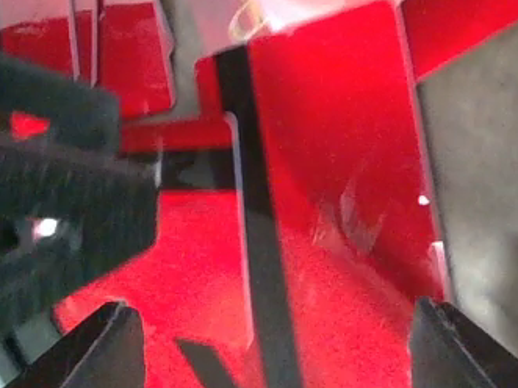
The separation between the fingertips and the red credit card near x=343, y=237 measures 3.4cm.
